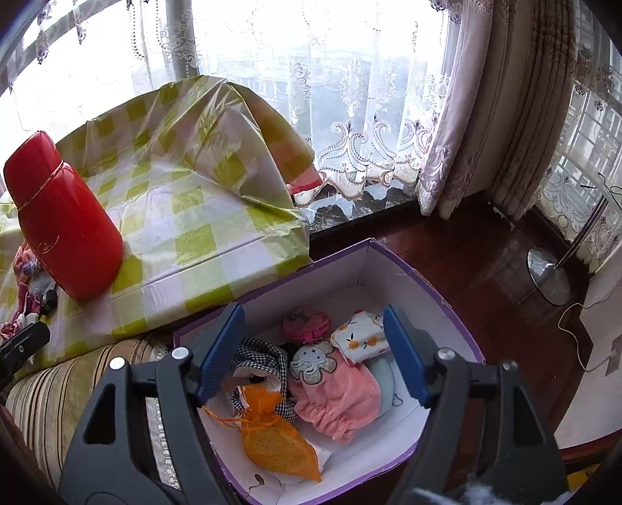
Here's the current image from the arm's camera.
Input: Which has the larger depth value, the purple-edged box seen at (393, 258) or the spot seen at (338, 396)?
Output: purple-edged box
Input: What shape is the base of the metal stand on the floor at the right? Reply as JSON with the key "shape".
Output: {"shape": "round"}
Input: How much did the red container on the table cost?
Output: I can't tell what the red container cost from this photo.
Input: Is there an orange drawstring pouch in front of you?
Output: Yes, there is.
